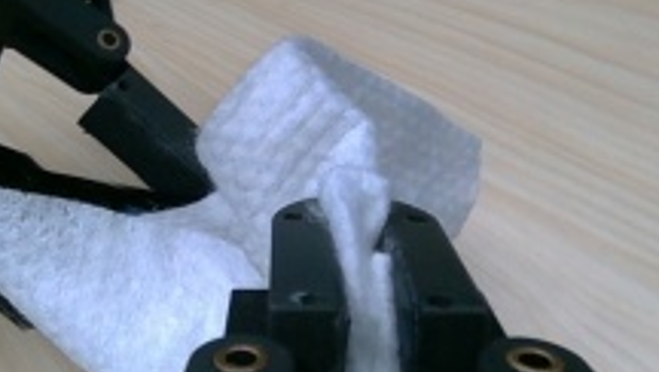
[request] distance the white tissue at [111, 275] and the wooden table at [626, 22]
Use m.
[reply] Close to 0.245m.
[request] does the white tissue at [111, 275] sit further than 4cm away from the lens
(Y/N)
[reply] Y.
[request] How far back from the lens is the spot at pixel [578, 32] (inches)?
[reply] The depth is 10.9in.
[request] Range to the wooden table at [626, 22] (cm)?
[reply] 27.6cm, roughly.
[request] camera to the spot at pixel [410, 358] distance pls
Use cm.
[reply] That's 8.0cm.
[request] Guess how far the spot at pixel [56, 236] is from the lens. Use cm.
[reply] The camera is 10.5cm from the spot at pixel [56, 236].
